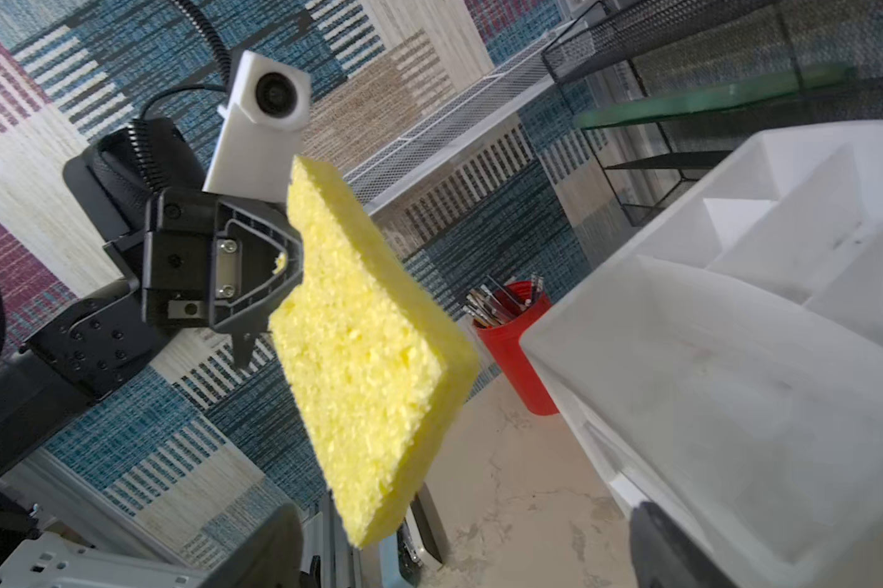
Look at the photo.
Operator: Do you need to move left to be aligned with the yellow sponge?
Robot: yes
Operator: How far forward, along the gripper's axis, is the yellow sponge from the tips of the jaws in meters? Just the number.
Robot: 0.038
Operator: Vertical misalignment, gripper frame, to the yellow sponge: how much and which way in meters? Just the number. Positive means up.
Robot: +0.016
